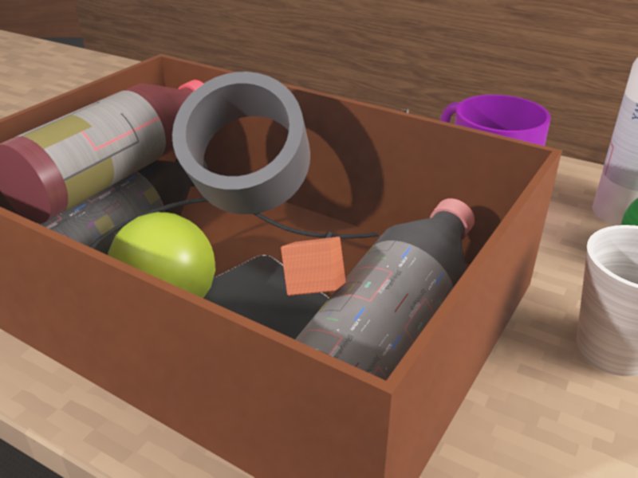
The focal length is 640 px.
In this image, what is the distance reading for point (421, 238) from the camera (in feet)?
1.35

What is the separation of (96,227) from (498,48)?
0.74 m

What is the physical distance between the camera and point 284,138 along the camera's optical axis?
573mm

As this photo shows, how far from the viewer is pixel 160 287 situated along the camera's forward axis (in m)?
0.32

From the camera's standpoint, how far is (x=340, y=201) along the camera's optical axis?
22.61 inches

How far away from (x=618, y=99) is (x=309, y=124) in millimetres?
612

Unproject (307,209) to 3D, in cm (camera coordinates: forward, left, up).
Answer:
(60.1, 1.1, 2.7)

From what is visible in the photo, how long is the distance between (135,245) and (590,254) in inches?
11.74

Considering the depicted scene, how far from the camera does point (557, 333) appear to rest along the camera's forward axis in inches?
18.40

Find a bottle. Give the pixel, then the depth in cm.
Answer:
(88, 149), 45.5 cm

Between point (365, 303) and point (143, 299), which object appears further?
point (365, 303)

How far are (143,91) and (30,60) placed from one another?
548 millimetres

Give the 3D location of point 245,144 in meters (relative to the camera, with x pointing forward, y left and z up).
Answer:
(0.604, 0.070, 0.089)

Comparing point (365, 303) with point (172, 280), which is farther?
point (172, 280)

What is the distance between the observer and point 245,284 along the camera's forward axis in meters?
0.50

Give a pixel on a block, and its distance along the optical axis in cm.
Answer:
(313,266), 37.3 cm

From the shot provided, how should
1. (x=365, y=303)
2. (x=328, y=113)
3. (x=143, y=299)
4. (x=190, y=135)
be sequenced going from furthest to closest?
(x=328, y=113)
(x=190, y=135)
(x=365, y=303)
(x=143, y=299)

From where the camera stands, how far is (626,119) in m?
0.54

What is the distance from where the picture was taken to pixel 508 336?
46.5 cm
